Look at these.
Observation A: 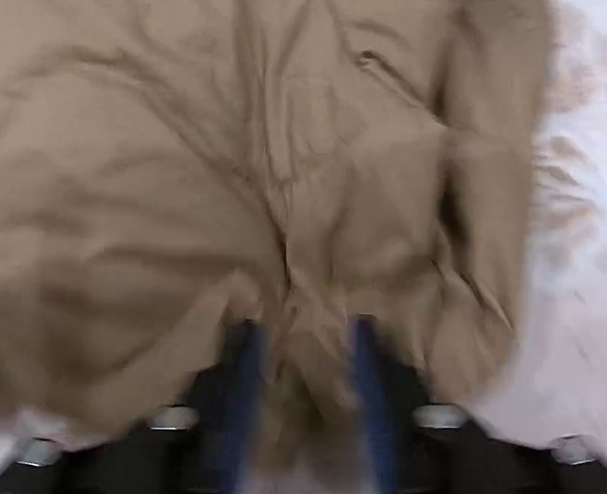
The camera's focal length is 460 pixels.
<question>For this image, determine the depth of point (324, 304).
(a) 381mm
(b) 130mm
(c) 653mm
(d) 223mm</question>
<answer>(b)</answer>
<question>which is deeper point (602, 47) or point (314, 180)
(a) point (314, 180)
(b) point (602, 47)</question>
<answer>(b)</answer>
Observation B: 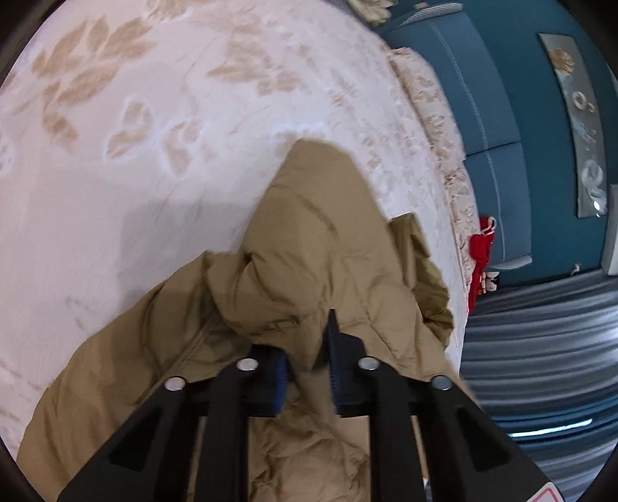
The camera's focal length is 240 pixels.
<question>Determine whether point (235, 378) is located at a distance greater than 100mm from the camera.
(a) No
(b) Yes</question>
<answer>(a)</answer>
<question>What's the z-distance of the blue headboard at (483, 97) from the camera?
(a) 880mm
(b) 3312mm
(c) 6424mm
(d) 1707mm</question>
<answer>(a)</answer>
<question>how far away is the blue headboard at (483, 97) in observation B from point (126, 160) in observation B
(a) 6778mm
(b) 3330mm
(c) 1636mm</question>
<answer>(c)</answer>
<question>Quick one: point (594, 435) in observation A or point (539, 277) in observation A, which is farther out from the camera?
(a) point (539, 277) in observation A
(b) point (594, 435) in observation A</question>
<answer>(a)</answer>
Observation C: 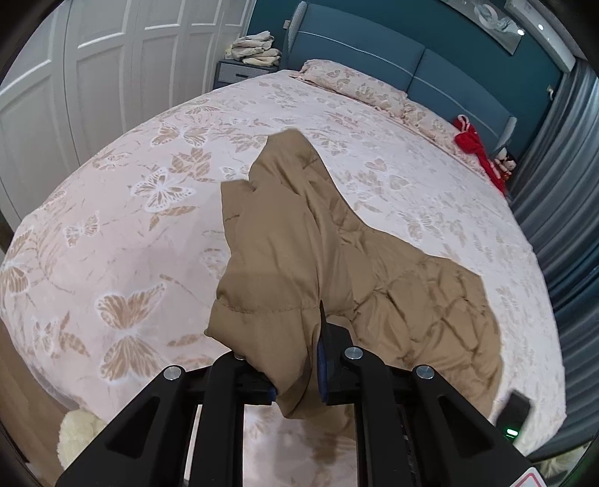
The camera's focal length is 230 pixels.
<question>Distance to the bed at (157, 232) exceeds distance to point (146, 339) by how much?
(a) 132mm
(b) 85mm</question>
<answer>(b)</answer>
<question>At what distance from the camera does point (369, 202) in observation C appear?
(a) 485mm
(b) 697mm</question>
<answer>(a)</answer>
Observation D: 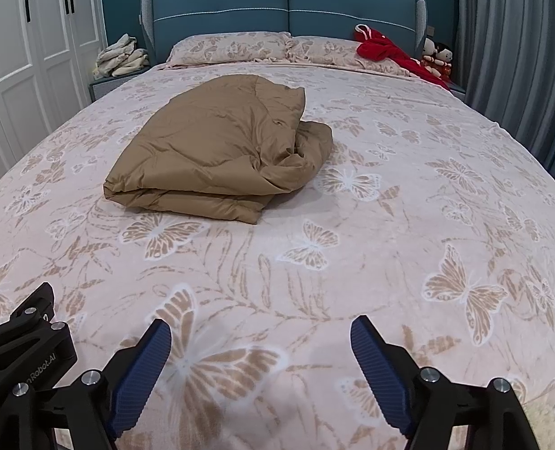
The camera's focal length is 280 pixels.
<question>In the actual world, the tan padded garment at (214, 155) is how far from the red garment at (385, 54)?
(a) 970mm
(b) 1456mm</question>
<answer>(b)</answer>
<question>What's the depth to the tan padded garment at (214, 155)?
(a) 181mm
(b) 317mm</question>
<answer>(b)</answer>
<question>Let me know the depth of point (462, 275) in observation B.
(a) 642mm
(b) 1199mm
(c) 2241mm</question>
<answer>(b)</answer>
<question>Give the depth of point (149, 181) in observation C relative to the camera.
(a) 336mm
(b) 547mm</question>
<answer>(a)</answer>
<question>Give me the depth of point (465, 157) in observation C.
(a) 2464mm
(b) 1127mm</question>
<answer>(b)</answer>
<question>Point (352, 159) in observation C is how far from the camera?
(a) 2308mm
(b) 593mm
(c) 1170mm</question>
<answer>(b)</answer>
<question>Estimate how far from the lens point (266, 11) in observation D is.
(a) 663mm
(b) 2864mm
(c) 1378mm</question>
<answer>(c)</answer>
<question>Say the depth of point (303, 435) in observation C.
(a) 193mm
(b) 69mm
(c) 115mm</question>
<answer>(a)</answer>
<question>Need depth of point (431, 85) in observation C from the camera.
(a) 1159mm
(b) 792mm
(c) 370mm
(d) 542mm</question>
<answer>(a)</answer>
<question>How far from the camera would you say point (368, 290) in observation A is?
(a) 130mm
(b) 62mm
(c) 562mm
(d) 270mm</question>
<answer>(a)</answer>
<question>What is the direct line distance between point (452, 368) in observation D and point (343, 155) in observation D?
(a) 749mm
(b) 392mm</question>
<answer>(b)</answer>
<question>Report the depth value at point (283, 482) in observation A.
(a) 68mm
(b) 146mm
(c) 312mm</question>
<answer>(b)</answer>
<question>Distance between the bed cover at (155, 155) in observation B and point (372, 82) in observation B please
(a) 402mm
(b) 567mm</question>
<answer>(b)</answer>
